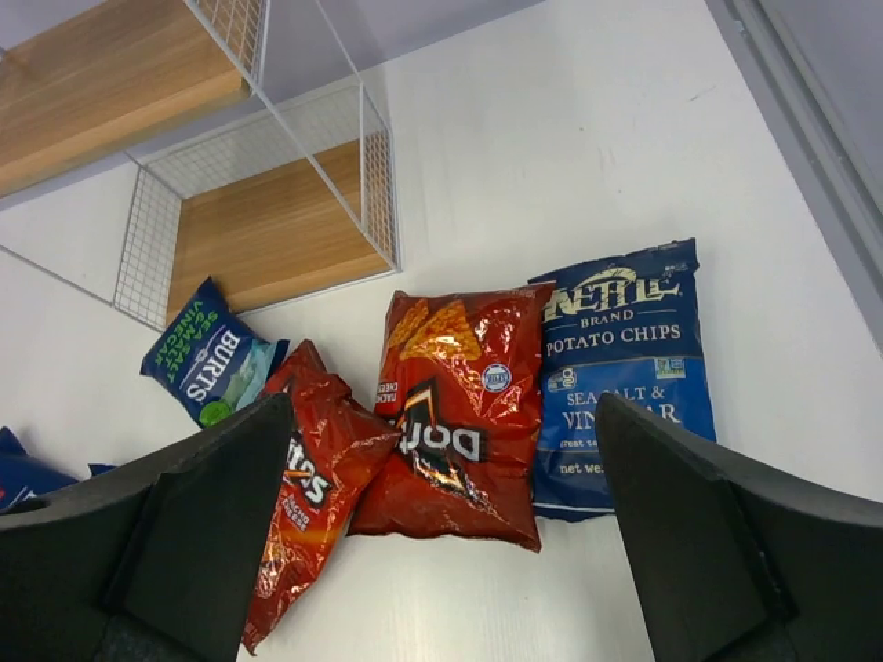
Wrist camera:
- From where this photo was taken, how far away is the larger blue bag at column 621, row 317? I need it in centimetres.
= 42.8
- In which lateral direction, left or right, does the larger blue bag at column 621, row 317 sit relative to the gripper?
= right
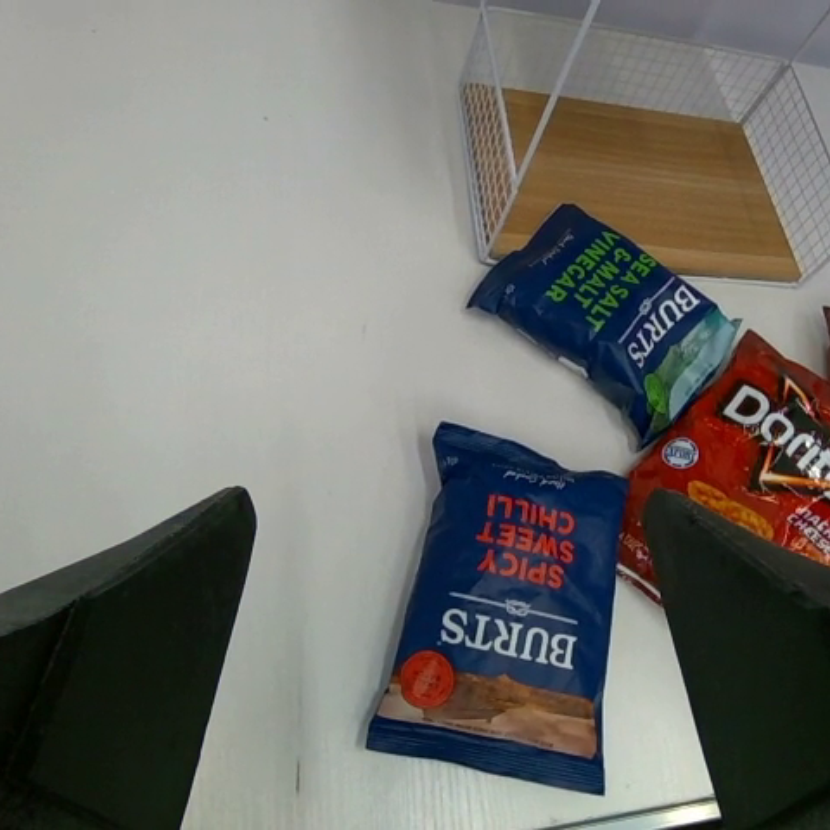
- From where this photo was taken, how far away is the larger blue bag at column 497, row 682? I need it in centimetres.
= 36.6
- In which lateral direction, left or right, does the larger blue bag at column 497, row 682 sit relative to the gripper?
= right
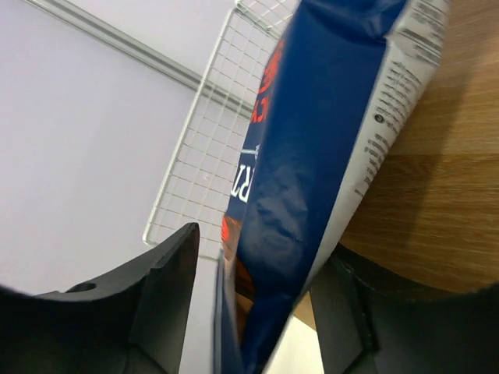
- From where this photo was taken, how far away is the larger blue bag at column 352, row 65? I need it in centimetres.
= 9.0
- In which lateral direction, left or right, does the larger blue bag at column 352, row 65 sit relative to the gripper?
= right
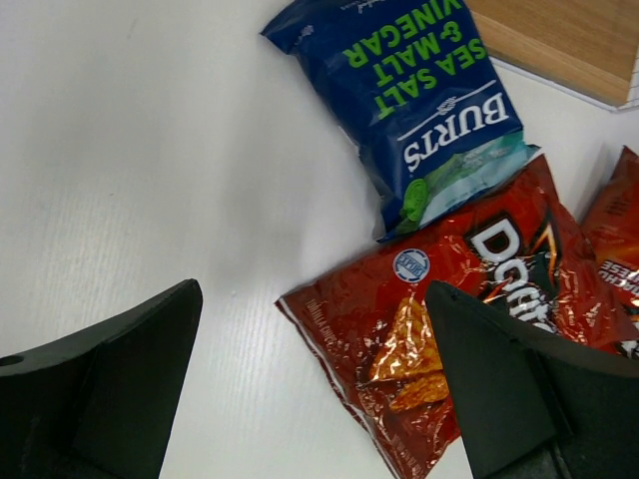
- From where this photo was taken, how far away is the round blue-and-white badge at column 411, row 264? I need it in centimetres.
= 26.8
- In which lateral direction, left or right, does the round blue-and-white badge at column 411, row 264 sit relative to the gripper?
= right
